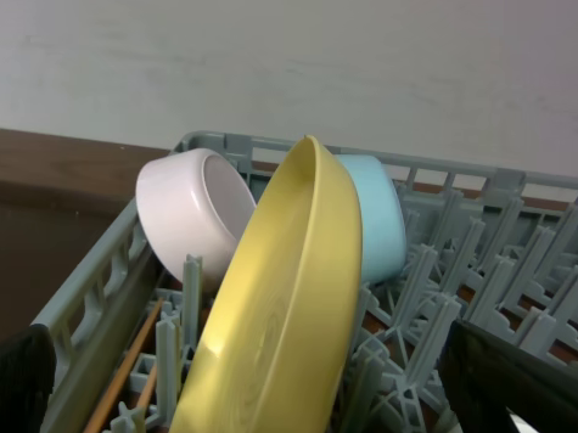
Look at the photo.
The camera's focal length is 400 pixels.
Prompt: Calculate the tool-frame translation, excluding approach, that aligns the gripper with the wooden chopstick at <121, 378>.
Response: Left 3.1 inches; down 5.3 inches.

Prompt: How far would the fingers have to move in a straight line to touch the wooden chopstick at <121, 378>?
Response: Roughly 7.7 inches.

